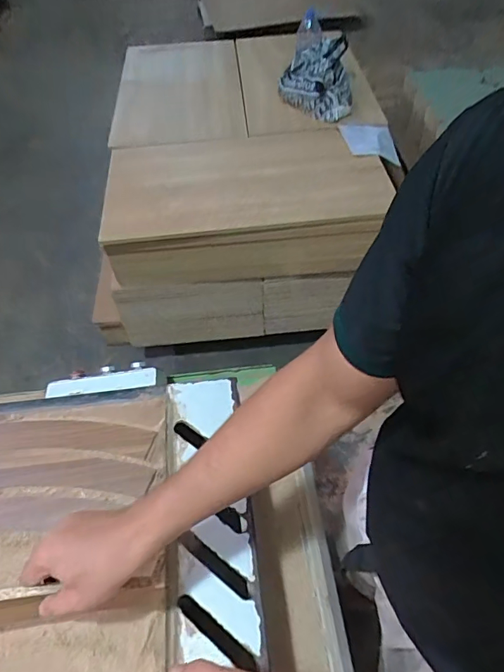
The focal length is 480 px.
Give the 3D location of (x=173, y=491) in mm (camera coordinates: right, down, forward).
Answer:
(-79, 156, 485)

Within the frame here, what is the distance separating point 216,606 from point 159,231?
1040 millimetres

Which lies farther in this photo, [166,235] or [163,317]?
[163,317]

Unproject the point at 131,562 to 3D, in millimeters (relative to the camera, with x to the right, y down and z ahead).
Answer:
(-118, 221, 470)

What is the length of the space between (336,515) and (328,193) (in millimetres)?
997

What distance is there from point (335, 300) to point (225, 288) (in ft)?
1.292

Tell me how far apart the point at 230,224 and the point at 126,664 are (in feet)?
3.622

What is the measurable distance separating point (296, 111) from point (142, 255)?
769mm

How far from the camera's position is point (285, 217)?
1.401m

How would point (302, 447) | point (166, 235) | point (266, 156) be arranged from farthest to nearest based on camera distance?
point (266, 156), point (166, 235), point (302, 447)

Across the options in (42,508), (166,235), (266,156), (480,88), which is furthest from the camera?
(480,88)

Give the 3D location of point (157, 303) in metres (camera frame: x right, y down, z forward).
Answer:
(-0.319, -0.111, 1.637)

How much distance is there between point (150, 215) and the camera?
1.399 m

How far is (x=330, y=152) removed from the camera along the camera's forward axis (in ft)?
5.221

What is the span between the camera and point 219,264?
1.511 meters

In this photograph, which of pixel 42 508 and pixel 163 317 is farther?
pixel 163 317

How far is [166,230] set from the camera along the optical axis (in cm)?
139.8

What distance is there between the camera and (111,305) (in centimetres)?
175.9

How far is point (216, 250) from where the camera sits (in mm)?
1456

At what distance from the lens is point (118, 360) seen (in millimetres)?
2080

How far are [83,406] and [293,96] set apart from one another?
54.83 inches

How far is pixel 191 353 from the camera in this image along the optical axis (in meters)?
1.895

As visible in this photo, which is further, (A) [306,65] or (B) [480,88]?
(B) [480,88]
